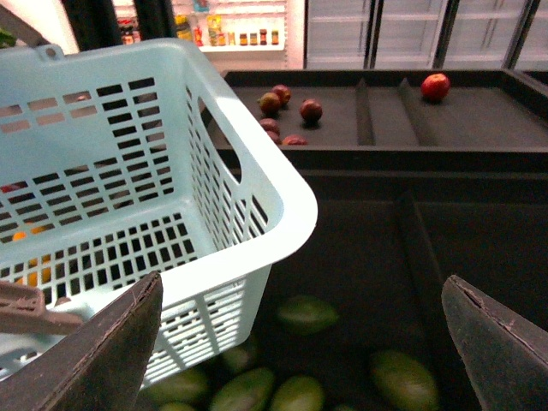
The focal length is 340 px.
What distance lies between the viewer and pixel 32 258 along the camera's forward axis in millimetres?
383

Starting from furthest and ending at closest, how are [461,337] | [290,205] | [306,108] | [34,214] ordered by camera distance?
[306,108]
[34,214]
[290,205]
[461,337]

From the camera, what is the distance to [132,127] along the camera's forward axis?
354 mm

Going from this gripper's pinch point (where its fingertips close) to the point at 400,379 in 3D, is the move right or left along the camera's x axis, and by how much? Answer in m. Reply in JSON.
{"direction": "right", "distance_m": 0.135}

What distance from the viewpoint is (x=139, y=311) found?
83 millimetres

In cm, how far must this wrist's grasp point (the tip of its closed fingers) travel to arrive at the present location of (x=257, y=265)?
5.9

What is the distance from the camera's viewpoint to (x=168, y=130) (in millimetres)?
370

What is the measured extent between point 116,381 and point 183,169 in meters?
0.35

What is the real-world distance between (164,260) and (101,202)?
123 millimetres

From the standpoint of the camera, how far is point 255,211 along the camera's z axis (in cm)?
23.6

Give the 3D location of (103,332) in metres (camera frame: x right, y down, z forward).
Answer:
(-0.037, 0.026, 0.072)

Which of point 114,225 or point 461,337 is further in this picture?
point 114,225

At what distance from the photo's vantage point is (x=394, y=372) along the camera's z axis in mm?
392

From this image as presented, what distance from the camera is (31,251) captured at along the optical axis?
385 millimetres

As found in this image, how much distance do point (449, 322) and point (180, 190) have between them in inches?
14.81

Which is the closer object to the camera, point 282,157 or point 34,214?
point 282,157

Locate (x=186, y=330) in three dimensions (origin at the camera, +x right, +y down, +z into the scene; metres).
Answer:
(-0.060, 0.082, 0.231)

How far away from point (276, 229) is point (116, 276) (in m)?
0.28

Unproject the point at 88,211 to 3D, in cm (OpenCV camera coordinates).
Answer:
(-22.3, 0.2, 40.8)

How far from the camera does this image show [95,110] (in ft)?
1.10

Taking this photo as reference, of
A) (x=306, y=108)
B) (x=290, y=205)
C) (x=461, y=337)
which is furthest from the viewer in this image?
(x=306, y=108)

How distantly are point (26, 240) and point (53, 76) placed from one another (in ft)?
0.63

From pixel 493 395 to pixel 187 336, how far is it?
7.94 inches

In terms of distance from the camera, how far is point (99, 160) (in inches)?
14.27

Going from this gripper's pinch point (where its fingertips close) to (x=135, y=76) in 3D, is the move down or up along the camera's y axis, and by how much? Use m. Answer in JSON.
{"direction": "up", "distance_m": 0.151}

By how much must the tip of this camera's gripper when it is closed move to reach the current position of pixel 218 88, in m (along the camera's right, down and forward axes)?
(-0.052, -0.119, 0.169)

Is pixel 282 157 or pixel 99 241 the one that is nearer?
pixel 282 157
